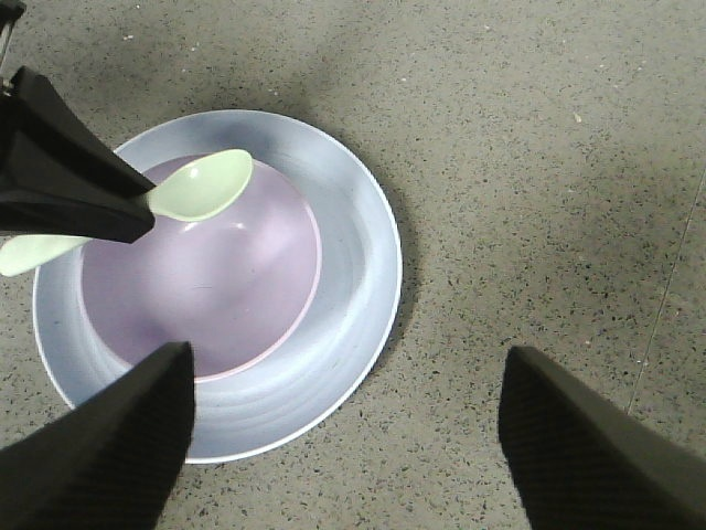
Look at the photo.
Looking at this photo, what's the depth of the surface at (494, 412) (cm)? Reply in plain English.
The depth is 32.3 centimetres.
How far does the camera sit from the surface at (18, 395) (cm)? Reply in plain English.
The surface at (18, 395) sits about 33.8 centimetres away.
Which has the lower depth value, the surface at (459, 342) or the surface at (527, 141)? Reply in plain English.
Closer: the surface at (459, 342)
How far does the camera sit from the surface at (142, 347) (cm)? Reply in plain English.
30.2 centimetres from the camera.
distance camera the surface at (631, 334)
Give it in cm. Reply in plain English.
The camera is 33.8 centimetres from the surface at (631, 334).
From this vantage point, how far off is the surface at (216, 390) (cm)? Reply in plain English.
The depth is 32.8 centimetres.
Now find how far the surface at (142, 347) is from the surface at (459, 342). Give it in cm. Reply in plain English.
The distance is about 18.4 centimetres.
